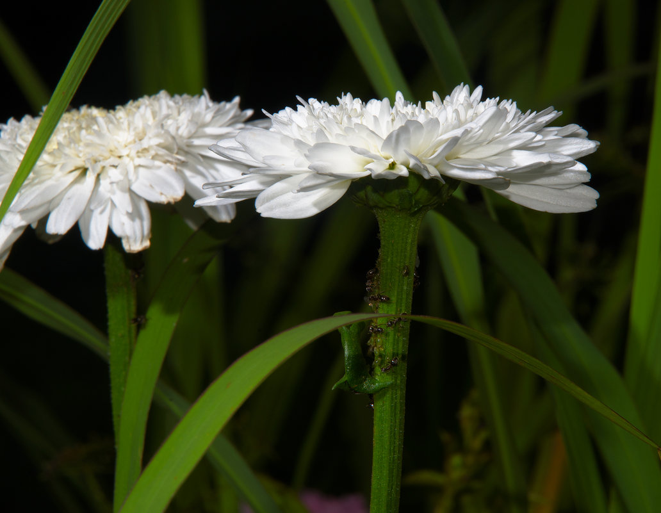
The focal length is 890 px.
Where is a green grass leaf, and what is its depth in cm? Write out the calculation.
Position in the image: (481, 357)
Endpoints: (441, 217), (521, 508)
Apparent size = sqrt((521 - 441)^2 + (508 - 217)^2) = 302 px
Actual size: about 7.4 cm
Depth = focal length * actual size / apparent size = 890 * 7.4 / 302 = 21.8 cm
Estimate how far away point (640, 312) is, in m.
0.193
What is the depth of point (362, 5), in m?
0.203
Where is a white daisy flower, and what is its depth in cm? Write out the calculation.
Position in the image: (407, 146)
Endpoints: (218, 153), (598, 143)
Apparent size = sqrt((598 - 218)^2 + (153 - 143)^2) = 380 px
Actual size: about 6.5 cm
Depth = focal length * actual size / apparent size = 890 * 6.5 / 380 = 15.2 cm
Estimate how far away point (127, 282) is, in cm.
18.4
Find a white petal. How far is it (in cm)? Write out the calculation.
Position in the image: (553, 198)
Endpoints: (496, 191), (596, 202)
Apparent size = sqrt((596 - 496)^2 + (202 - 191)^2) = 101 px
Actual size: about 1.8 cm
Depth = focal length * actual size / apparent size = 890 * 1.8 / 101 = 15.9 cm
